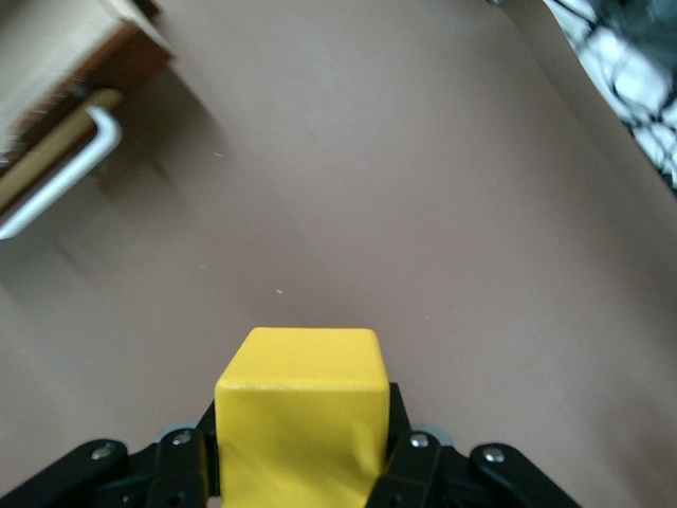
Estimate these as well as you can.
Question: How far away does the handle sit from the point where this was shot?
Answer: The depth is 370 mm.

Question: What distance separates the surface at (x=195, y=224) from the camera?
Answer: 521 mm from the camera.

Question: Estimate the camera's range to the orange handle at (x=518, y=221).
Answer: I don't see the orange handle anywhere in the frame.

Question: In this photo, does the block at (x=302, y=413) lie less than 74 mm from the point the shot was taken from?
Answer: No.

